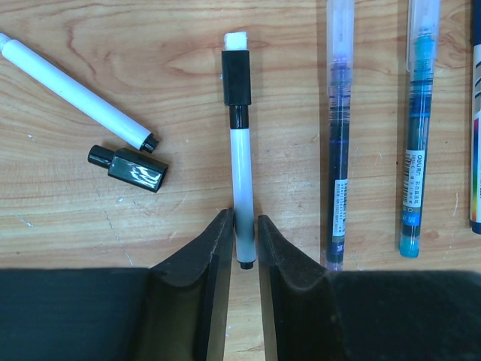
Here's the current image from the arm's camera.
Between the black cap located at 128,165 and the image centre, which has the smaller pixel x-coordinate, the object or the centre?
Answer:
The object
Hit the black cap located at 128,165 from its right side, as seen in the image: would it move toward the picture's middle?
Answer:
No
